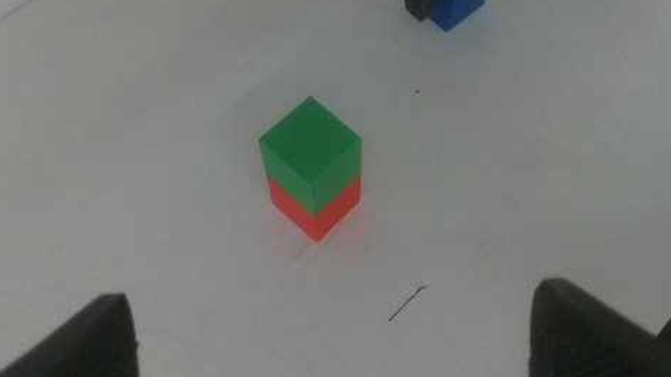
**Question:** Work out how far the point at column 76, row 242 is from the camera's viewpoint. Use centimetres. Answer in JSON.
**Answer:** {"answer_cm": 52.2}

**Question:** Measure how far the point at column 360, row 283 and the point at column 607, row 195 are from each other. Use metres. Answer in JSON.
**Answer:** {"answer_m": 0.206}

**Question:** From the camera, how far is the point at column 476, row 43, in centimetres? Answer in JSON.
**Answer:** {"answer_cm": 60.1}

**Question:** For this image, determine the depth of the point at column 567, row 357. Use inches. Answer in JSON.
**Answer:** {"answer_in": 4.2}

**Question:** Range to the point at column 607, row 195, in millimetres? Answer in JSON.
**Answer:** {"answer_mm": 518}

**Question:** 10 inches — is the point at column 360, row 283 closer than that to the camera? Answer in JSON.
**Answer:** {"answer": false}

